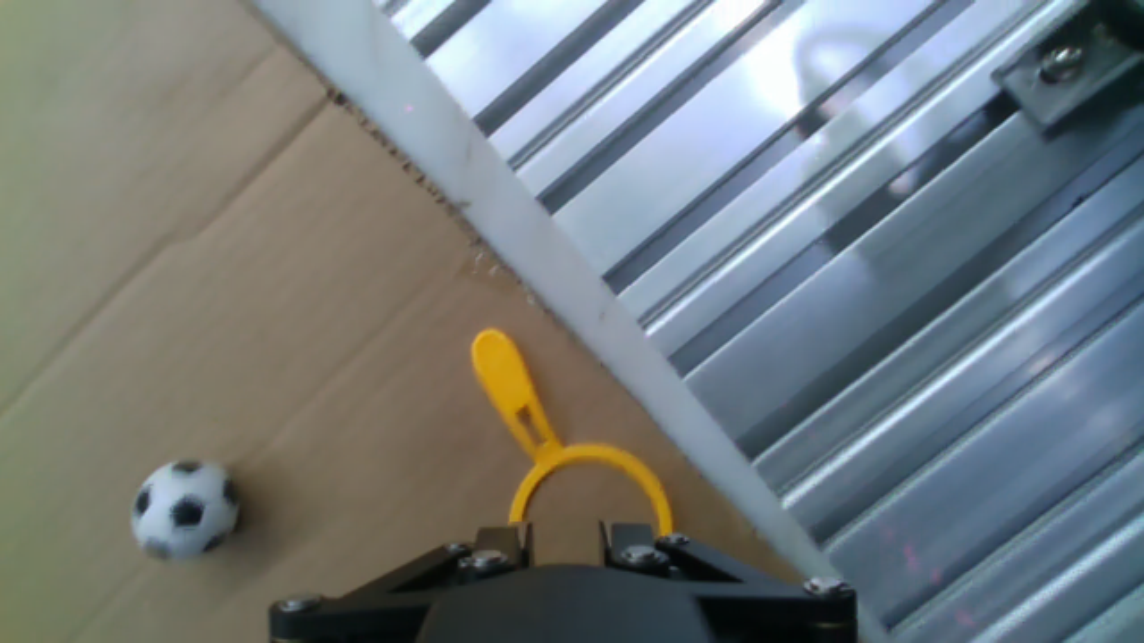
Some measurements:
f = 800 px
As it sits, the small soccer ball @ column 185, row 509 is 1.4 in tall.
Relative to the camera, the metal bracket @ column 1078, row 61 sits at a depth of 10.9 in.
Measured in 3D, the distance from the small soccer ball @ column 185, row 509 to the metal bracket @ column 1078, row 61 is 13.6 in.
